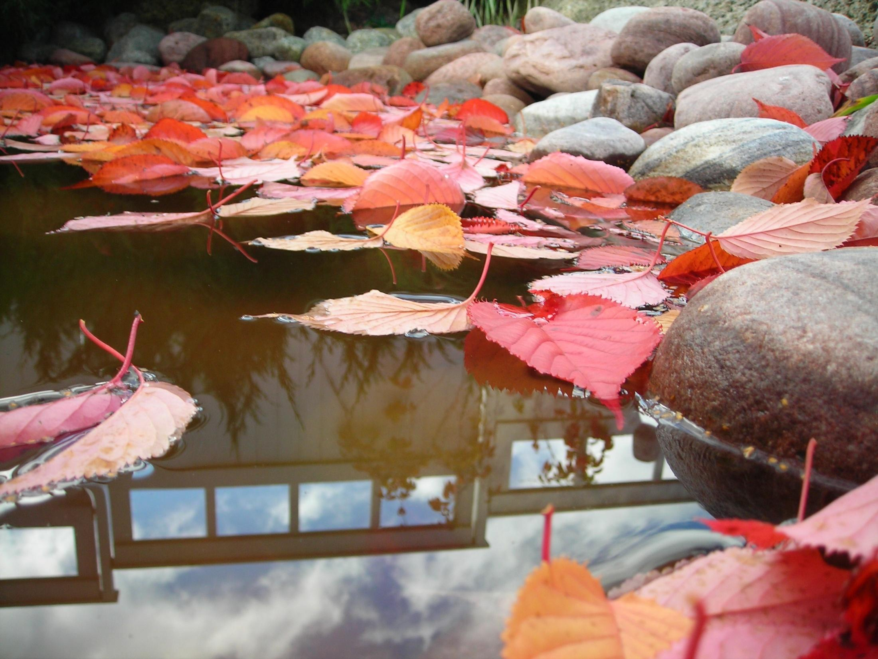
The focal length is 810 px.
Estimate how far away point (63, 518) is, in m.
0.22
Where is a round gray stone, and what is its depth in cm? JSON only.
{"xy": [722, 150], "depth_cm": 59.2}
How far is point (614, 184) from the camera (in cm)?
60.1
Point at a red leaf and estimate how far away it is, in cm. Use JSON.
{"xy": [573, 339], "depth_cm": 28.1}
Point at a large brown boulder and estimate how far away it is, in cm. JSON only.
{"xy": [558, 58], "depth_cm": 121.5}
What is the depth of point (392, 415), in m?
0.27
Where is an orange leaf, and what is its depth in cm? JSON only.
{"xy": [699, 264], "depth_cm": 36.2}
